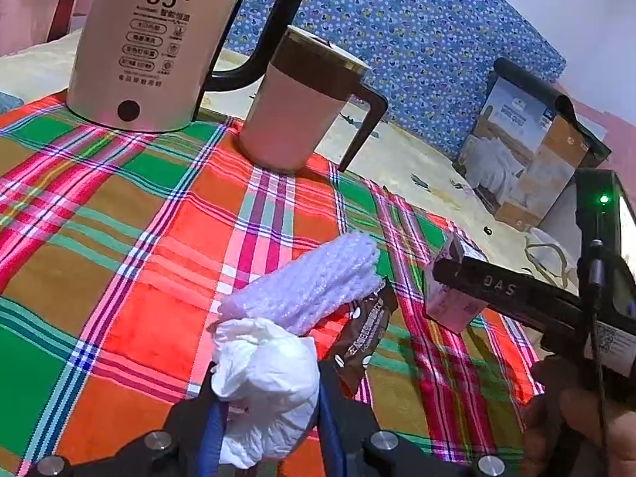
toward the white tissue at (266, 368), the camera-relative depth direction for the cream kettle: closer
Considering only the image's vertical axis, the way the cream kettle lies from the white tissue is up.
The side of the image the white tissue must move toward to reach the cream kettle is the left.
